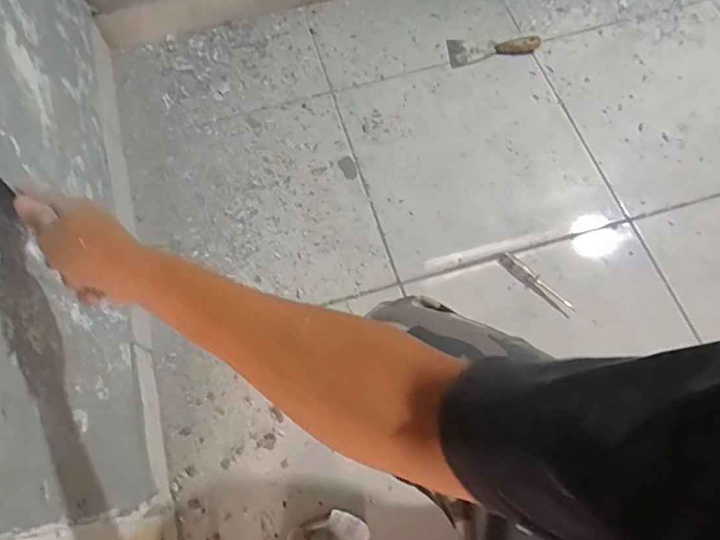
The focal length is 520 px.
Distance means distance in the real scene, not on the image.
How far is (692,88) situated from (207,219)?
2.975ft

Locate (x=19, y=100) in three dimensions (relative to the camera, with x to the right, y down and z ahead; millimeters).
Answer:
(-380, -189, 548)

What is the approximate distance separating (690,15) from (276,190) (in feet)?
2.934

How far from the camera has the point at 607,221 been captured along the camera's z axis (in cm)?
90.5

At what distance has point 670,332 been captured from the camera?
0.839 m

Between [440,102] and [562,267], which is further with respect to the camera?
[440,102]

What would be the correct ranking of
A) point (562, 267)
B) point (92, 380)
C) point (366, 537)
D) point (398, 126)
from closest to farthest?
point (92, 380) < point (366, 537) < point (562, 267) < point (398, 126)

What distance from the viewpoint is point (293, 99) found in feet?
3.195

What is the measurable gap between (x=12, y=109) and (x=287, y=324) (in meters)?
0.413

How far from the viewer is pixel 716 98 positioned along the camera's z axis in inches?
38.78

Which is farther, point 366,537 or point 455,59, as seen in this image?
point 455,59

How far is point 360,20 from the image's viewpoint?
104.6 centimetres

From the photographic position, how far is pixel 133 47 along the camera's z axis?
98.4cm

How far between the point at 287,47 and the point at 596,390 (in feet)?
3.115

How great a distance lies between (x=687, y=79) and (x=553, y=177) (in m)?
0.325

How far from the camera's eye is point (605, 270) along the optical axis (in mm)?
876

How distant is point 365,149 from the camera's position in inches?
37.13

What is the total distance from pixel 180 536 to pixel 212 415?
0.158 metres

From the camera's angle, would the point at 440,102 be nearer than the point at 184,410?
No

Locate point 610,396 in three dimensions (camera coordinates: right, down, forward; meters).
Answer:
(0.106, 0.053, 0.237)

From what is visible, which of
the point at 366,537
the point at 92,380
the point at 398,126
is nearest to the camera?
the point at 92,380

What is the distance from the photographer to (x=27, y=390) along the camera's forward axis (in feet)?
1.442

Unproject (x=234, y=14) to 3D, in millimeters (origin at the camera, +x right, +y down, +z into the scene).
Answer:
(-252, -513, 1002)
